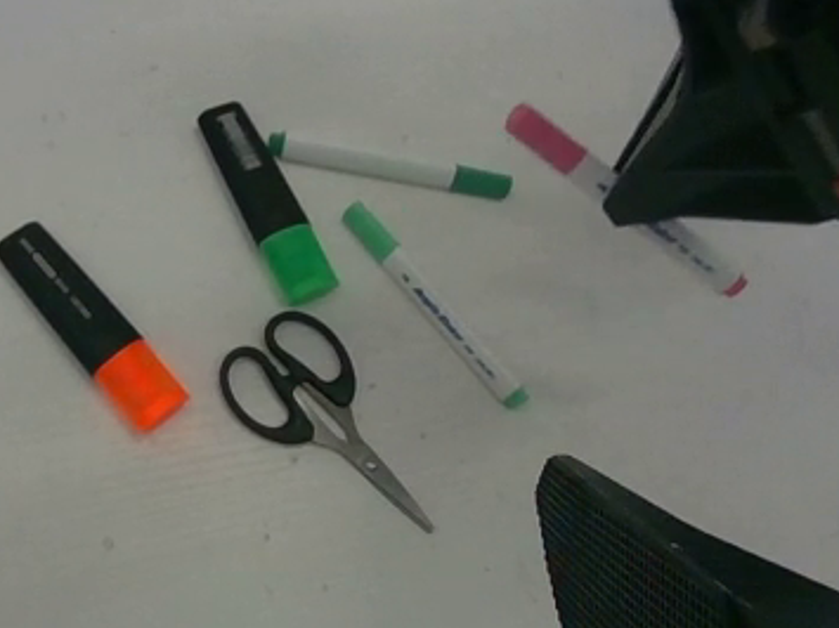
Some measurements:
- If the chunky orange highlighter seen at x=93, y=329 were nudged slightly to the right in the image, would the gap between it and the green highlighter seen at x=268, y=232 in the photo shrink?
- yes
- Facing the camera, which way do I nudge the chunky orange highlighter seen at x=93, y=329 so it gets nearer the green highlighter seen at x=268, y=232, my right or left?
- left
